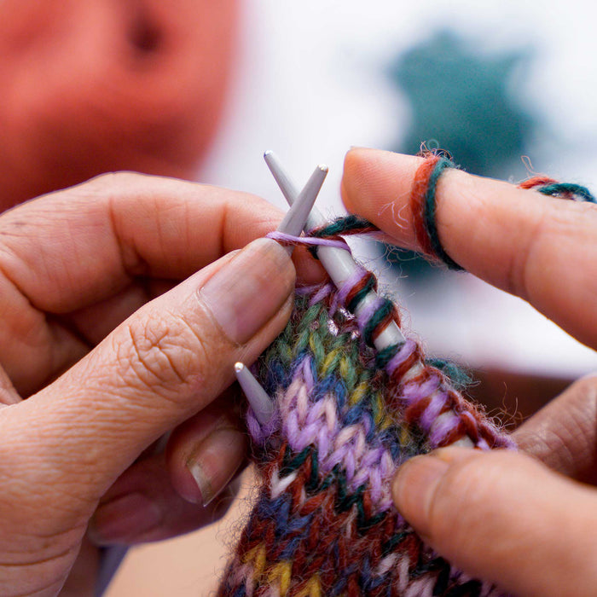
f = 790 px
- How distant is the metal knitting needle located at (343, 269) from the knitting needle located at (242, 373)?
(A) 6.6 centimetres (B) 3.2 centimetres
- (B) 3.2 centimetres
